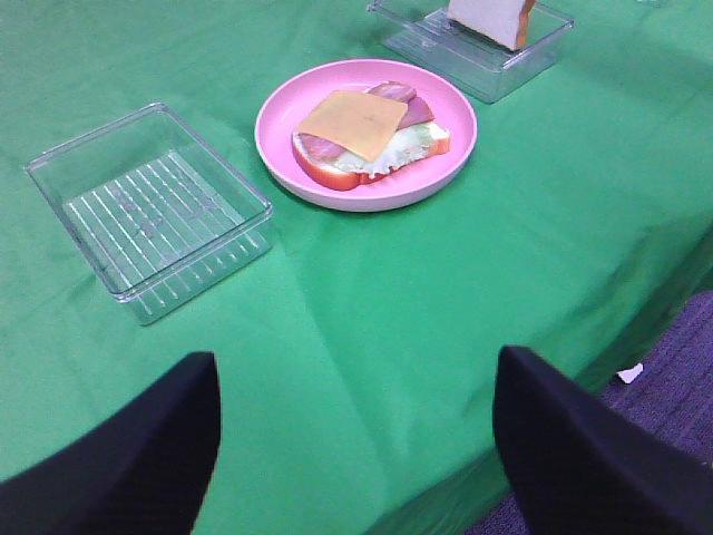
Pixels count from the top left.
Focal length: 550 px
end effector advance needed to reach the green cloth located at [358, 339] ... 25 cm
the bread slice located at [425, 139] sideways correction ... 7 cm right
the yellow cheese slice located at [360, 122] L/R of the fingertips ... Right
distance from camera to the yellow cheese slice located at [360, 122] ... 52 cm
